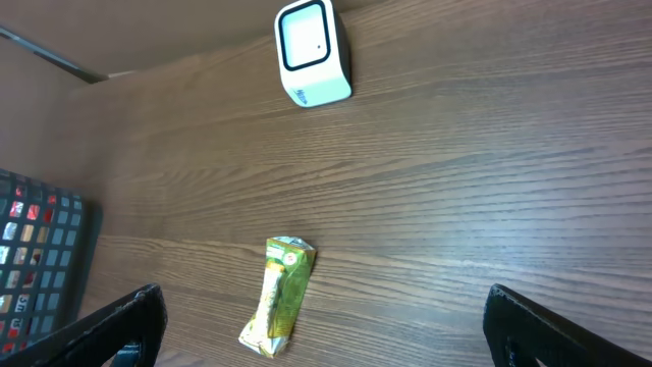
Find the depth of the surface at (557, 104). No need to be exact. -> 35 cm.
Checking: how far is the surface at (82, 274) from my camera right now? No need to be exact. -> 62 cm.
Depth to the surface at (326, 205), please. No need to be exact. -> 44 cm.
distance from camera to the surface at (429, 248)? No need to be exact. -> 37 cm.
